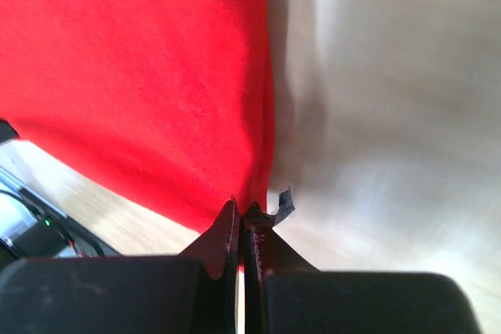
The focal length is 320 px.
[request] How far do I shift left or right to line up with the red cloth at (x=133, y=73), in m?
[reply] left by 0.053 metres
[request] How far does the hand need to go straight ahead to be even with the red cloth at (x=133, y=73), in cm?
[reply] ~5.3 centimetres
